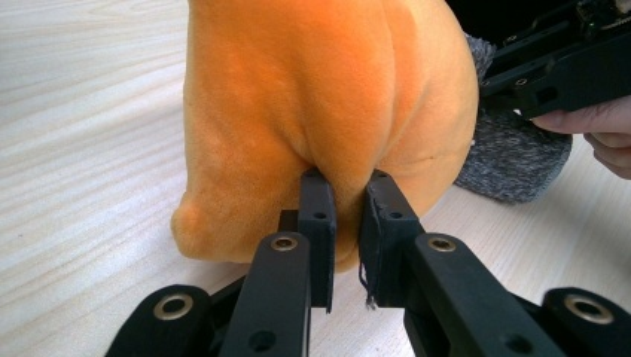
does the orange plush @ (320, 95) exceed 0.04 m in distance from the camera
Format: JSON
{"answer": true}

Along the viewing direction, how far away is the grey cloth @ (511, 159)? In meters, please. Roughly is fine. Format: JSON
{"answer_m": 0.20}

The orange plush @ (320, 95) is how far from the spot at pixel (515, 213)? In meters, please. Roughly is fine. Format: JSON
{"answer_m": 0.20}

Estimate how far from the lens the spot at pixel (73, 106) is. In meters, please. Roughly is fine. Format: JSON
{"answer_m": 0.17}

Between the spot at pixel (344, 335) and the grey cloth @ (511, 159), what's the distance? In meters, please. Roughly is fine. Format: JSON
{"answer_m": 0.15}

what's the real distance the spot at pixel (73, 106) to the spot at pixel (543, 139)
In meters, please. Roughly is fine. Format: JSON
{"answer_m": 0.26}

How far back from the lens is the spot at pixel (344, 335)? In meters, please. Roughly is fine. Format: JSON
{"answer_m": 0.14}

Would you say the spot at pixel (627, 182) lies more than 0.6 m from where the camera is? Format: JSON
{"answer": false}

